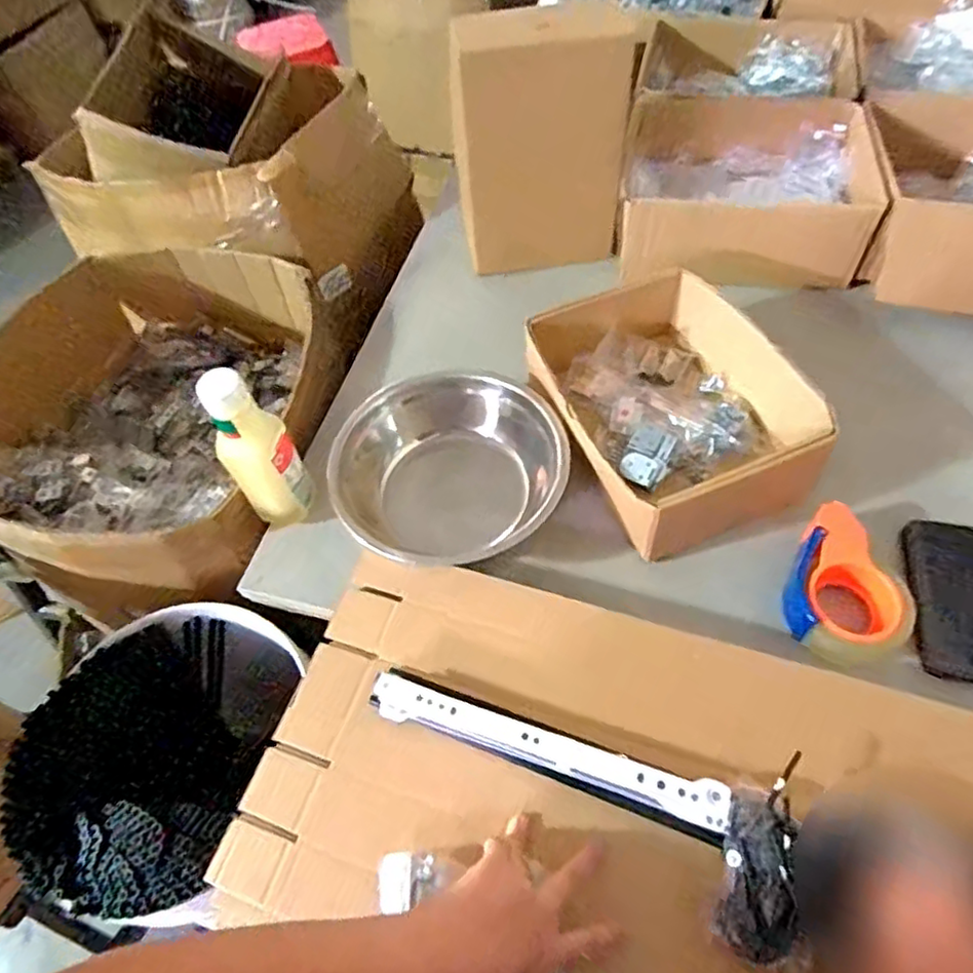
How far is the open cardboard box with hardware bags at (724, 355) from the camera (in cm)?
74.5
